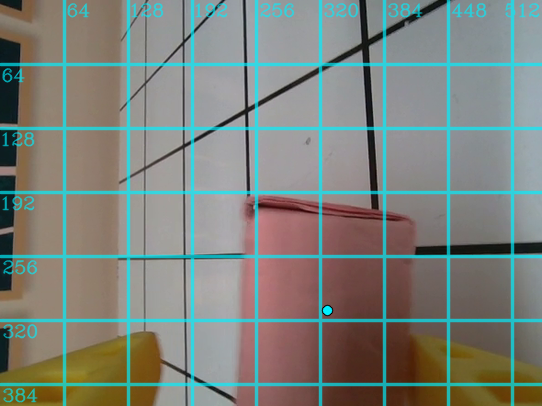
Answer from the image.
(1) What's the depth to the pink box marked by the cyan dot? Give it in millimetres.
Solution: It's about 85 millimetres away.
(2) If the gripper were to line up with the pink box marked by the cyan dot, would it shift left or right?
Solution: Right, no doubt.
